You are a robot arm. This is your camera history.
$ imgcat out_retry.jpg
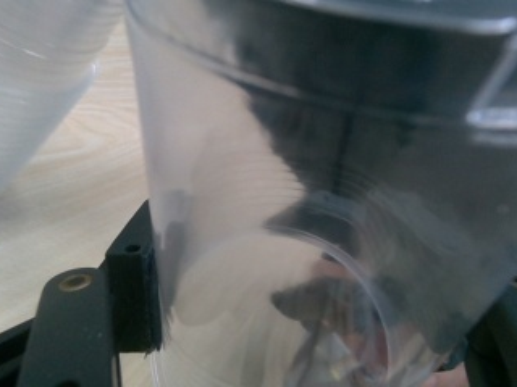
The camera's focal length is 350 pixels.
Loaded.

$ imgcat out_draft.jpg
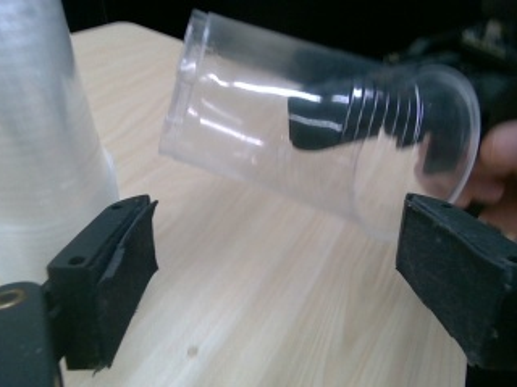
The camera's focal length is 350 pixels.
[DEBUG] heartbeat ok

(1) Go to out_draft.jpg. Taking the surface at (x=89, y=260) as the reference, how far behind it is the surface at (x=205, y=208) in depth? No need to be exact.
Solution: approx. 9 inches
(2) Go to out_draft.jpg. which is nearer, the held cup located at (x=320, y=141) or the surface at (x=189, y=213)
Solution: the held cup located at (x=320, y=141)
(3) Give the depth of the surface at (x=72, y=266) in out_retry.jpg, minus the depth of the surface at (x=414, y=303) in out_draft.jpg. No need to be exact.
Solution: -3 inches
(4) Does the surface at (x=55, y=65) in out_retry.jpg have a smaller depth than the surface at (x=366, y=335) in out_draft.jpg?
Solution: yes
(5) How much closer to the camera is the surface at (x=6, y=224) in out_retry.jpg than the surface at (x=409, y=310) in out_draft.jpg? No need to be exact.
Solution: 3 inches
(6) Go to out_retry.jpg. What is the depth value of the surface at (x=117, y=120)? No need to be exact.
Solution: approx. 11 inches
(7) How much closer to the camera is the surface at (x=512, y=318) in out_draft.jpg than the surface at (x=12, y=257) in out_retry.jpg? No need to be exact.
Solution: 4 inches
